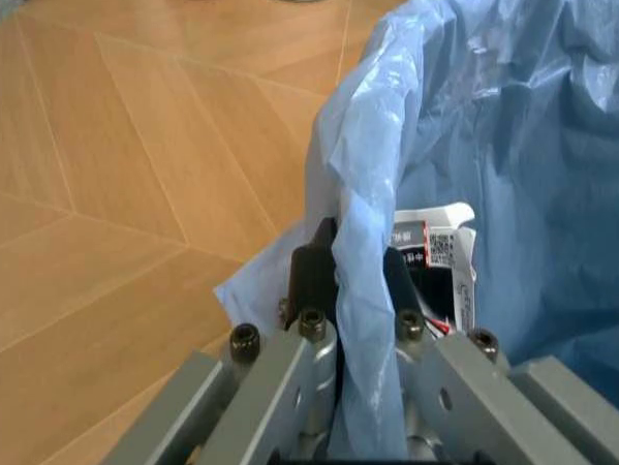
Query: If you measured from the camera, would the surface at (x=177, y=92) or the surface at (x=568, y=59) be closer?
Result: the surface at (x=568, y=59)
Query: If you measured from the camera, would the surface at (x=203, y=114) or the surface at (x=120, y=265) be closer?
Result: the surface at (x=120, y=265)
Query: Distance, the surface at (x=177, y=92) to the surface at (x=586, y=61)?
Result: 0.754 m
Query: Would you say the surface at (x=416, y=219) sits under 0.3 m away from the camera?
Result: yes
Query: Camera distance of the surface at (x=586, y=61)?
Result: 0.144 m
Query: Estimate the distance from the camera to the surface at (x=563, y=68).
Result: 0.148 m
